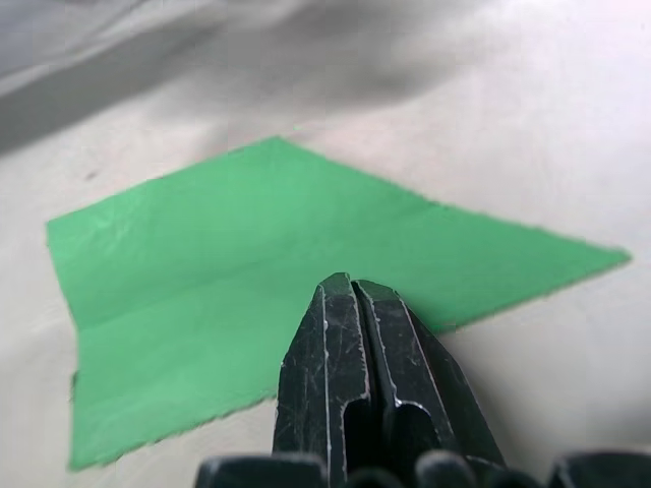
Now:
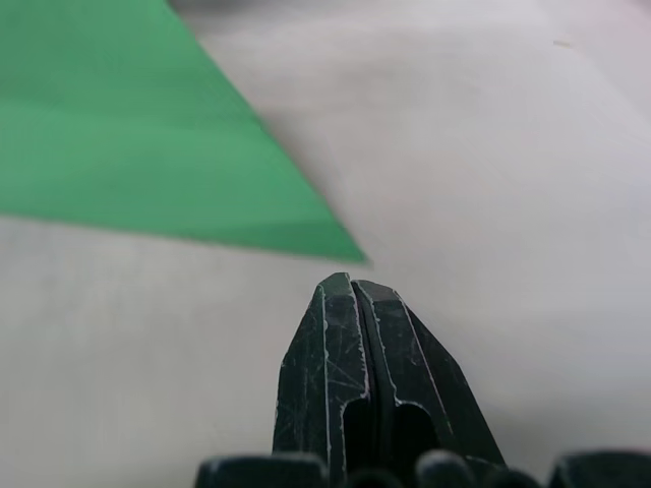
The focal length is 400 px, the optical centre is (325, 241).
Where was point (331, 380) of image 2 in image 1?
on the gripper
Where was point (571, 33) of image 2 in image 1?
out of view
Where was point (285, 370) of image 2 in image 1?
on the gripper
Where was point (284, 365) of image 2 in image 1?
on the gripper
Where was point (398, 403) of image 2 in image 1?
on the gripper
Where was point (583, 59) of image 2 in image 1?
out of view
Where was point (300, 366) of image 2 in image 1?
on the gripper
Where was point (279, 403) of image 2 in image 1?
on the gripper
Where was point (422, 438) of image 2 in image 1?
on the gripper
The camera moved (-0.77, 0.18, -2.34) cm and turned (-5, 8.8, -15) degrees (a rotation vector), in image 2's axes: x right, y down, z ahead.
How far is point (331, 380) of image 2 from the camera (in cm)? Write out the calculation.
Match in image 1: it moves with the camera, so can't triangulate
Depth ≈ 6.0 cm
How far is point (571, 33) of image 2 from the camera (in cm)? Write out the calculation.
Match in image 1: out of view, so can't triangulate
Depth ≈ 18.0 cm
